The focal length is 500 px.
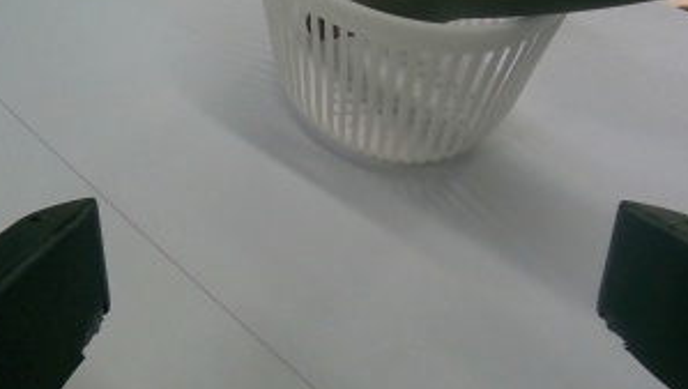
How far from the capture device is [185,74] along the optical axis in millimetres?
283

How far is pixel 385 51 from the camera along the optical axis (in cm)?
18.6

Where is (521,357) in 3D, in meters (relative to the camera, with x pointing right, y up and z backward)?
(0.071, -0.066, -0.208)

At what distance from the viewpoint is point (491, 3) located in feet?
0.583

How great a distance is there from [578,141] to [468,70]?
0.345ft

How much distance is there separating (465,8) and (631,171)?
0.416 ft

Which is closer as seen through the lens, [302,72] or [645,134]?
[302,72]

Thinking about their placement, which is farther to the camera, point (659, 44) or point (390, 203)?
point (659, 44)

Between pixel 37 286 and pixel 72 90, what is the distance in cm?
25.0

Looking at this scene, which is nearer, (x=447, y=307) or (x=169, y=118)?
(x=447, y=307)

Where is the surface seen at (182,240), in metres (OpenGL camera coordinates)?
(-0.076, -0.022, -0.231)

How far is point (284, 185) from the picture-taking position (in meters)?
0.246

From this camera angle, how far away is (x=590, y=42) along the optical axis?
294mm

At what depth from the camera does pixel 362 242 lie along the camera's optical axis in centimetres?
23.2

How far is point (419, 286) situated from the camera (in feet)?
0.728

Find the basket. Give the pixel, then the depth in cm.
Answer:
[394, 63], 18.7 cm

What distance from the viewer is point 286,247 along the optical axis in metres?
0.230
